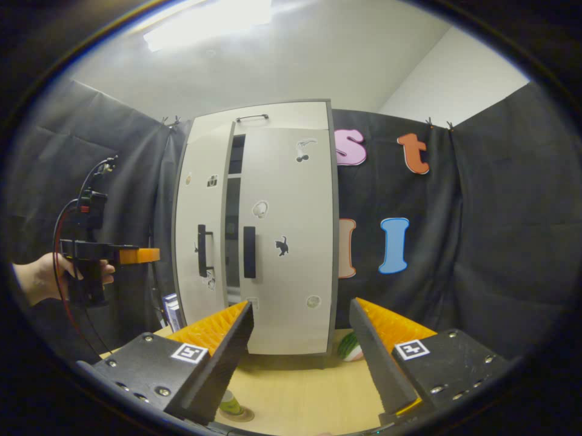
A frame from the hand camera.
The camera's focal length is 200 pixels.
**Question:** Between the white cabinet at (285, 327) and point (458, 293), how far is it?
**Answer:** It comes to 1.04 m.

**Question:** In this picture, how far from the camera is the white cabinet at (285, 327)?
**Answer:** The depth is 0.50 m.

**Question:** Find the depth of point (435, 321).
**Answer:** About 0.83 m from the camera.

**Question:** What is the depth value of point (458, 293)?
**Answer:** Point (458, 293) sits about 0.74 m away.

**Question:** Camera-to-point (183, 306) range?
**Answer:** About 0.53 m.

